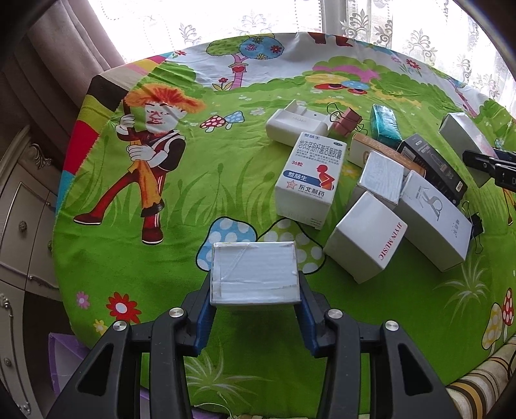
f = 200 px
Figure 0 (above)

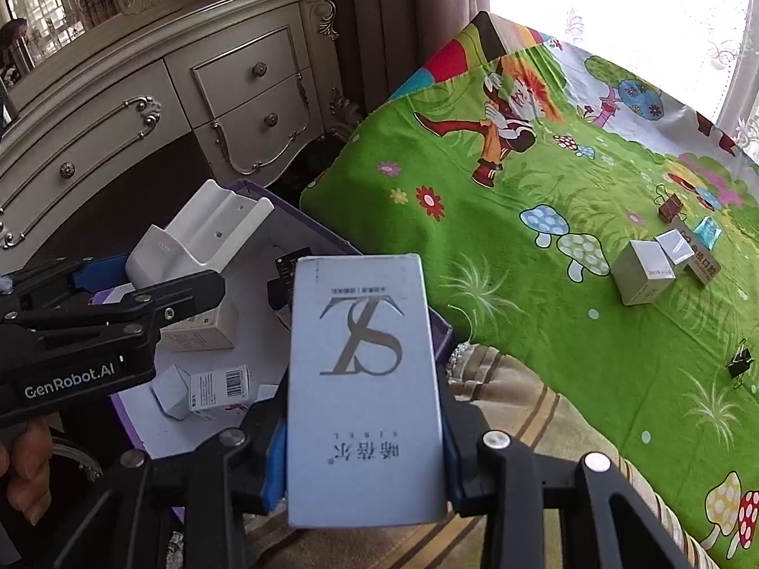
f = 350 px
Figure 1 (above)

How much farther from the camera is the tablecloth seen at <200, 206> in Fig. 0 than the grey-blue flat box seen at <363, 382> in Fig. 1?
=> 9.4 cm
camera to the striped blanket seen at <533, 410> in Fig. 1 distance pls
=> around 15.9 cm
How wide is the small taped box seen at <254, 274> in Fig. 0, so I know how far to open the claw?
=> around 4.3 cm
